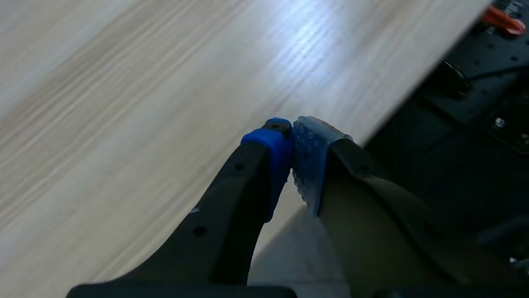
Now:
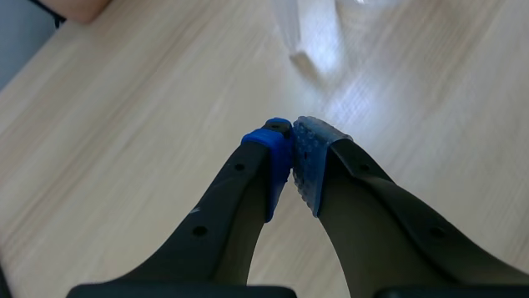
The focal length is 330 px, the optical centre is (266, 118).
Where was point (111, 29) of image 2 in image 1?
out of view
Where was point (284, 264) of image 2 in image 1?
[123, 73]
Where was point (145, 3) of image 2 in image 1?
out of view
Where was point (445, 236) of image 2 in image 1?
on the gripper
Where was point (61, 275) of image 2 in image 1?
out of view
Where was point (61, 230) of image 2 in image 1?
out of view
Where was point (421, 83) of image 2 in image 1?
out of view
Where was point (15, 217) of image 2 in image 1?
out of view
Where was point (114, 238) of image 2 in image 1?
out of view
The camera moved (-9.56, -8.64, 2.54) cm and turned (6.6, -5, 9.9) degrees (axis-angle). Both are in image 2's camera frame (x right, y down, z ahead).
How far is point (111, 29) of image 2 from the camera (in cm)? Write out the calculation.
In image 1: out of view, so can't triangulate
Depth ≈ 41.4 cm
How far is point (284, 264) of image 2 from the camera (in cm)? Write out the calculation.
In image 1: (123, 73)
Lens distortion: small
With the camera's turn undone = (123, 73) rotated by (-6.6, 5, -9.9) degrees = (154, 134)
Disparity in x = 154 - 284 = -130 px
Pixels from centre = 154 - 266 = -112 px
Depth = (focal length × move right - pixels from centre × move ahead) / disparity = (330 × (-9.56) - (-112) × 2.54) / (-130) = (-3154.8 - (-284.48)) / (-130) = -2870.32 / (-130) = 22.1 cm
